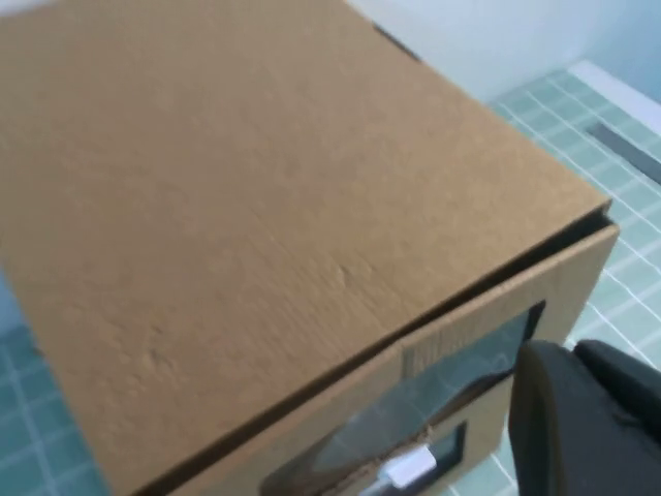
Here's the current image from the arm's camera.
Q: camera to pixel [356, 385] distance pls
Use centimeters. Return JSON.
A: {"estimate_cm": 28.5}
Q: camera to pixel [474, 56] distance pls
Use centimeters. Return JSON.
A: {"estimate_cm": 78.7}
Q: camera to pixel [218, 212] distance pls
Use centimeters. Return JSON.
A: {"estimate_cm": 34.0}
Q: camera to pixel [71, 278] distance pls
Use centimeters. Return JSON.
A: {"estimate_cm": 31.3}
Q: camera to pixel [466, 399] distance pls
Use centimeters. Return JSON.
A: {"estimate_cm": 38.8}
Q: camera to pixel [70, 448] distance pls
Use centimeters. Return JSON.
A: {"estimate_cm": 56.4}
